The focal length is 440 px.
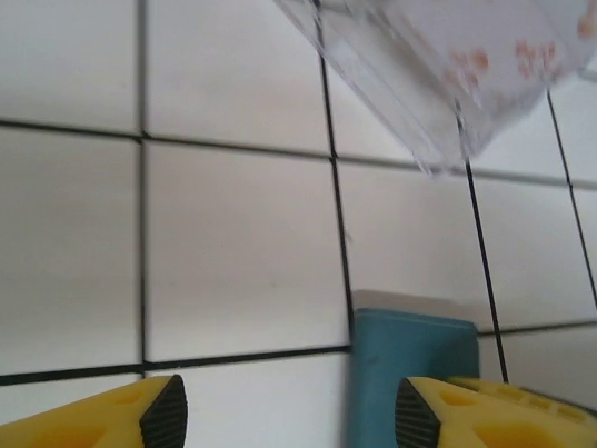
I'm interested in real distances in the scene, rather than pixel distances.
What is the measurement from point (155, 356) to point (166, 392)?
105 millimetres

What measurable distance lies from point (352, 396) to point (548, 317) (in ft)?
0.51

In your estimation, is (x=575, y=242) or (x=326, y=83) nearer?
(x=326, y=83)

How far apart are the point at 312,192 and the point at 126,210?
3.66 inches

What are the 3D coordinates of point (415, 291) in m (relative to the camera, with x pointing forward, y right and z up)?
(0.242, 0.064, -0.037)

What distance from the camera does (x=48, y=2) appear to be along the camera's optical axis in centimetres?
19.6

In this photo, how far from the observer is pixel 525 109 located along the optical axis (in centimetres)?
24.4

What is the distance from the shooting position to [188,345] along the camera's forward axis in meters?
0.18

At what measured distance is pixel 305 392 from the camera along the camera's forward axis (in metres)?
0.20

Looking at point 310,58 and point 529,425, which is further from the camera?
point 310,58

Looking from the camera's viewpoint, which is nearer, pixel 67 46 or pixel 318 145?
pixel 67 46

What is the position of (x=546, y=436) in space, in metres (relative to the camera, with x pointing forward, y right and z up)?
(0.066, 0.038, -0.032)

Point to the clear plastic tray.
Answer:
(454, 57)

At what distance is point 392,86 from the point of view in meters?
0.28

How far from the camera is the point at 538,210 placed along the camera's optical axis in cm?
30.6

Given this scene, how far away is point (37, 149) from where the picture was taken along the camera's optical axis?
178 millimetres

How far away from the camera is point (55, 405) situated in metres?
0.16

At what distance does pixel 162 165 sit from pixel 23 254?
0.07 meters
